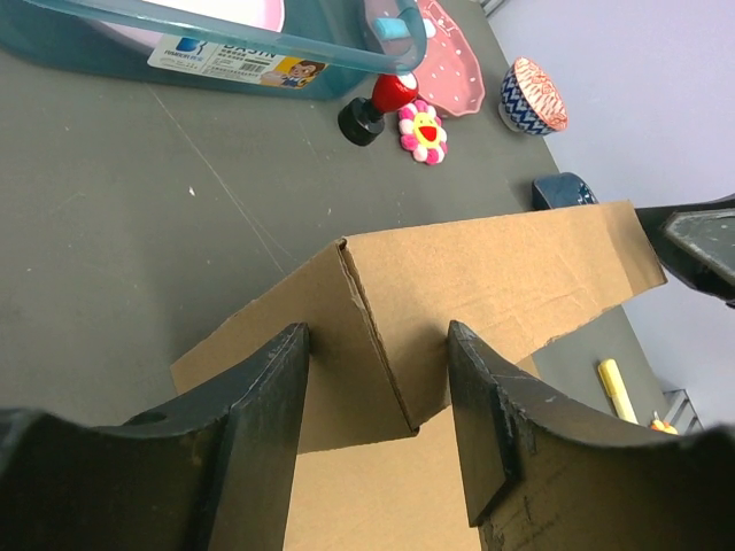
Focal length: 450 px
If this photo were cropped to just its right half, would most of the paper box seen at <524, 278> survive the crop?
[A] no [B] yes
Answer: B
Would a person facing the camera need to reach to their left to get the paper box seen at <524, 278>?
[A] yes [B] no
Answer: A
